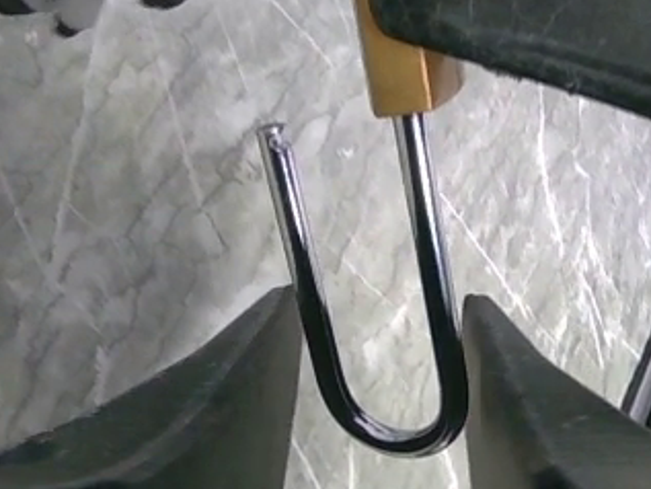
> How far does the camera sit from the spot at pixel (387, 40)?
The camera depth at the spot at pixel (387, 40) is 9.3 centimeters.
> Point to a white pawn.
There isn't a white pawn in this view.
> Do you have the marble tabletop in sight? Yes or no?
yes
